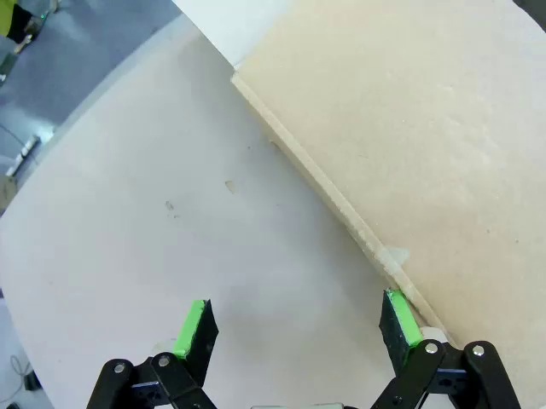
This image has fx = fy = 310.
Q: Range to pixel column 239, row 248?
a) 108.5 centimetres
b) 24.9 centimetres
c) 11.9 centimetres
d) 52.0 centimetres
A: b)
Q: Compute the depth of pixel column 106, row 118 in camera coordinates.
a) 15.6 centimetres
b) 29.5 centimetres
A: b)
Q: distance camera pixel column 359, row 320
a) 42.3 centimetres
b) 22.4 centimetres
c) 80.0 centimetres
A: b)
Q: From this vantage point, how far off is pixel column 15, row 218?
a) 15.3 centimetres
b) 31.4 centimetres
c) 7.4 centimetres
A: b)
Q: Which one's further back, pixel column 43, row 53 or pixel column 58, row 207?
a) pixel column 58, row 207
b) pixel column 43, row 53
A: b)
Q: How much distance separates the camera from pixel column 525, row 204?
a) 11.0 centimetres
b) 18.8 centimetres
A: a)
Q: dist pixel column 525, row 204 to pixel column 15, row 218?
a) 50.8 centimetres
b) 25.5 centimetres
A: a)
